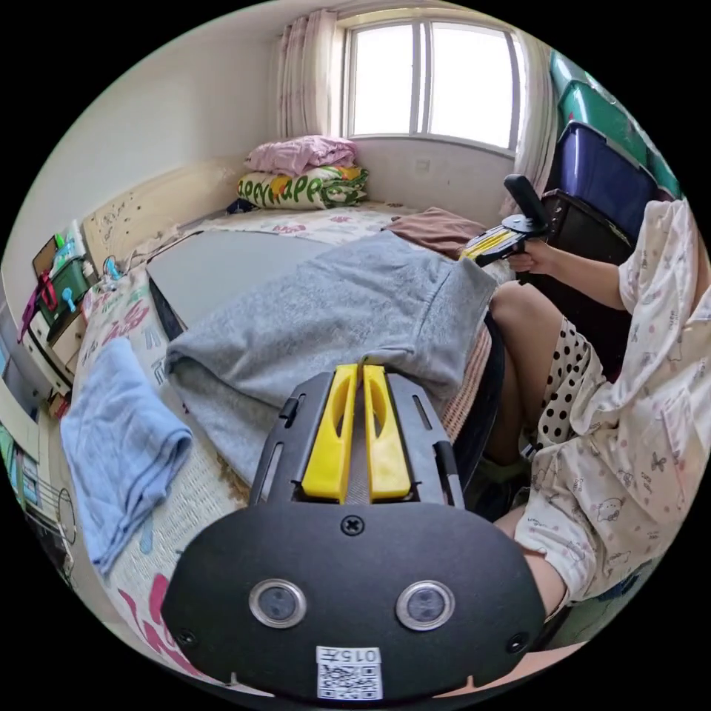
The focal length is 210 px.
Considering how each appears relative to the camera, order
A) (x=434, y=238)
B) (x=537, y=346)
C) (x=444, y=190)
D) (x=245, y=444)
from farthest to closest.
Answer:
(x=444, y=190), (x=434, y=238), (x=537, y=346), (x=245, y=444)

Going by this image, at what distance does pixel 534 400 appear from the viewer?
14.60 inches

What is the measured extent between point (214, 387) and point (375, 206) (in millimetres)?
1614

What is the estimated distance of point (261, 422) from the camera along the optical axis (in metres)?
0.229

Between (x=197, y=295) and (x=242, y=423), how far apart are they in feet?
1.378

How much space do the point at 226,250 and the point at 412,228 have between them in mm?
736

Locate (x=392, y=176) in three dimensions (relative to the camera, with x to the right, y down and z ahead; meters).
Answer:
(0.267, -1.460, 1.233)

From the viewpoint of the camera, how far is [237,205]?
136.5cm

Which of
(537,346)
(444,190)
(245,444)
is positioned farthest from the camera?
(444,190)

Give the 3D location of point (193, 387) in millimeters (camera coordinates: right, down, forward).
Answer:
(-253, 38, 258)

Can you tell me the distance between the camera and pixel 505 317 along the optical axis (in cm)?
42.1

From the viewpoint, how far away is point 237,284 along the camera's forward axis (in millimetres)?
444

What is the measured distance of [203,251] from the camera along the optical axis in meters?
0.671

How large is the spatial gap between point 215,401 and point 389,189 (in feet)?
6.104

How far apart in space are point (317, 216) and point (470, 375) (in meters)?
1.190

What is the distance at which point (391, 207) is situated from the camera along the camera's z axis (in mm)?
1268

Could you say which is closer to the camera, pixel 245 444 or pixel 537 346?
pixel 245 444

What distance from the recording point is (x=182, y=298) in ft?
1.372

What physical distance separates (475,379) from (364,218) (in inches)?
41.09

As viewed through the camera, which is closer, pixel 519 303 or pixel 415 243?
pixel 519 303

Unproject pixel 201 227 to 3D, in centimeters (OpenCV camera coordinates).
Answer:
(-125.9, -107.4, 115.7)

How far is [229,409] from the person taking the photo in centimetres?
23.8

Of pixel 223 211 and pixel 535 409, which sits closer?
pixel 535 409
